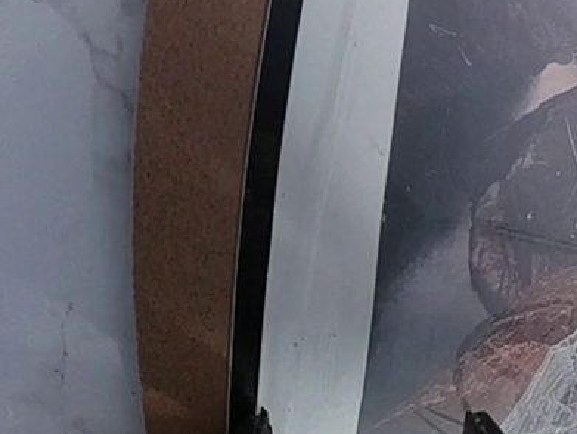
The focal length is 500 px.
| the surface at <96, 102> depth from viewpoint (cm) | 8.5 |
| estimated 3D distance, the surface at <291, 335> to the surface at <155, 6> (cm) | 7.0 |
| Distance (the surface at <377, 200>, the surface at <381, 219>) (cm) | 0.5 |
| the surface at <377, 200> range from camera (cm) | 10.8 |
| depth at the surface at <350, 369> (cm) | 11.0 |
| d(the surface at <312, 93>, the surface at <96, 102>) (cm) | 4.2 |
